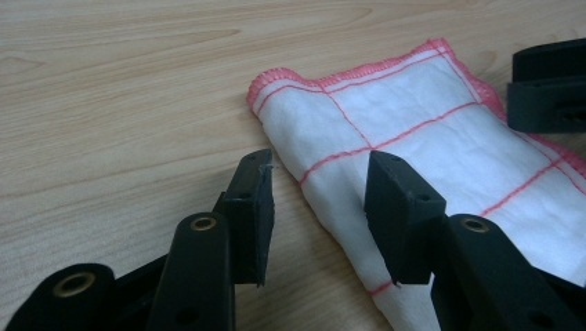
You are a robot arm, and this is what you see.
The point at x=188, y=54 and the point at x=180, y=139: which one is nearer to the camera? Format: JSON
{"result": "point at x=180, y=139"}

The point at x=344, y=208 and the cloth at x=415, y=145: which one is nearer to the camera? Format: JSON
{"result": "point at x=344, y=208"}

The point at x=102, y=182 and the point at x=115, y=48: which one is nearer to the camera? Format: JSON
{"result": "point at x=102, y=182"}

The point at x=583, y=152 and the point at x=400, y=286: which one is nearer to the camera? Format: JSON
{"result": "point at x=400, y=286"}

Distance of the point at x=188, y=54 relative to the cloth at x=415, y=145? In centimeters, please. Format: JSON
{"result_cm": 11.8}

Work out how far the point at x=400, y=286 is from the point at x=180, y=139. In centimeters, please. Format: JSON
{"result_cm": 9.7}

